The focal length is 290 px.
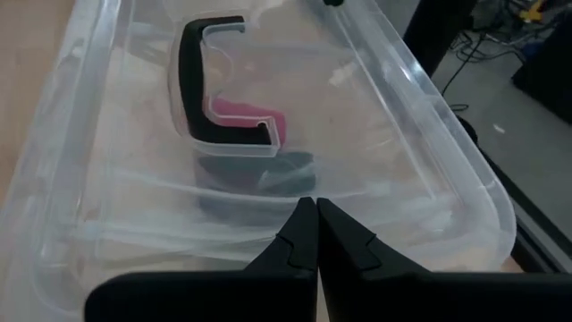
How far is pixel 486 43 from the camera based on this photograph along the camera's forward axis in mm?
2005

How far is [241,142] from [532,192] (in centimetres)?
159.1

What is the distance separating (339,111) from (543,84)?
1961mm

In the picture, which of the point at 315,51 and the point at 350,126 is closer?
the point at 350,126

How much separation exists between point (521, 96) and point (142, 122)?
83.58 inches

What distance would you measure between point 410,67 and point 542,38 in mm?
2177

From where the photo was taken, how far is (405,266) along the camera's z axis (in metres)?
0.060

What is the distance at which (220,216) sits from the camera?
26.2 centimetres

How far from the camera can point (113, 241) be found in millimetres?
240

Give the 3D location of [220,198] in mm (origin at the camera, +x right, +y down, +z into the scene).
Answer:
(-64, 33, 270)

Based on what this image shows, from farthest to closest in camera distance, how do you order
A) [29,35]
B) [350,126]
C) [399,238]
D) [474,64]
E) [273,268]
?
[474,64] > [29,35] > [350,126] > [399,238] > [273,268]

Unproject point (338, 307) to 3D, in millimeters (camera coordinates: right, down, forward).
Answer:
(13, 37, 74)

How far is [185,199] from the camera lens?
0.875 feet

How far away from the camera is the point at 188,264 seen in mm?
238

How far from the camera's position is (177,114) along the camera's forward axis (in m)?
0.321

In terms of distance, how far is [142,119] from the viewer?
0.315 metres

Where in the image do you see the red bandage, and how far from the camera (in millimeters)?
(246, 117), 309 millimeters

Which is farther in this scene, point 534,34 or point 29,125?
point 534,34

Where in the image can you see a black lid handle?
(192, 89)
